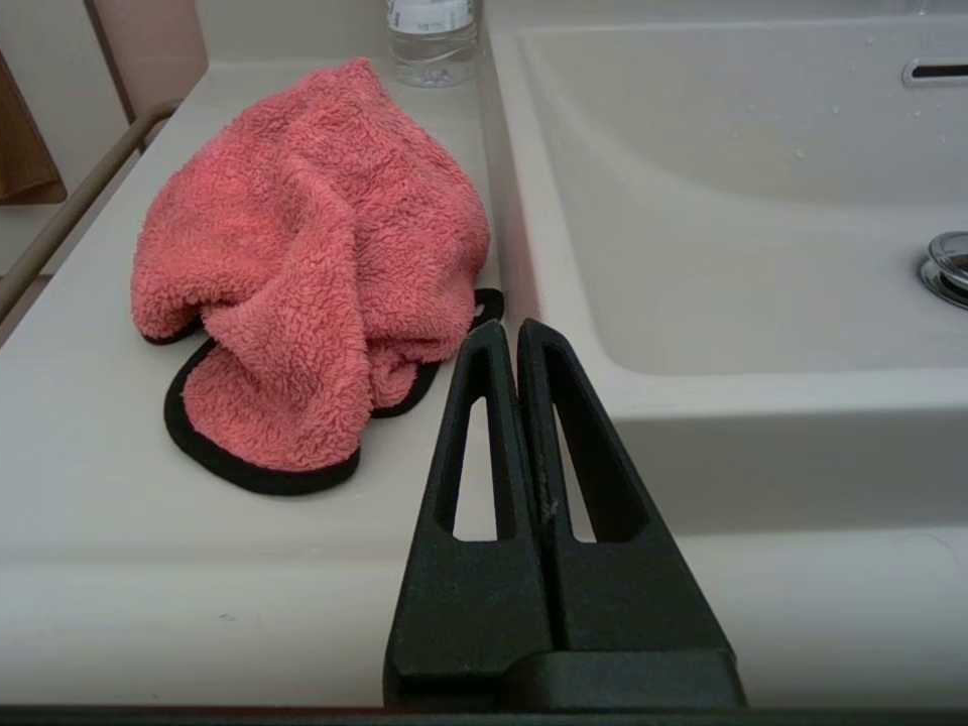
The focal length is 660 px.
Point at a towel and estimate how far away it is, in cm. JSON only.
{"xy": [316, 233], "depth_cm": 21.5}
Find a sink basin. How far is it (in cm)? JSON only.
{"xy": [737, 169], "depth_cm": 46.5}
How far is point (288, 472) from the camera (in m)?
0.217
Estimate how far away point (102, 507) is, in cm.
21.5
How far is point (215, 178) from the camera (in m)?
0.253
